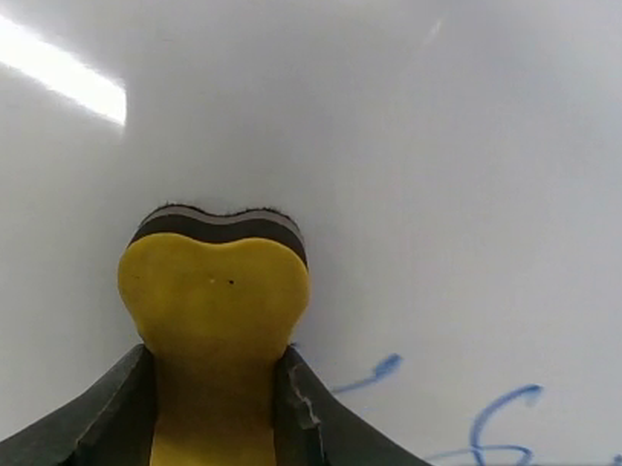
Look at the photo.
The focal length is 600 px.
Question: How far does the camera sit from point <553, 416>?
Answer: 174 millimeters, roughly.

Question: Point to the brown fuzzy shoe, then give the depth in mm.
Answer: I can't tell, because I don't see any brown fuzzy shoe.

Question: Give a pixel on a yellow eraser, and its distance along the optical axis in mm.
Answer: <214, 298>, 125 millimeters

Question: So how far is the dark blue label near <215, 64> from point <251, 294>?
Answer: I can't spot any dark blue label.

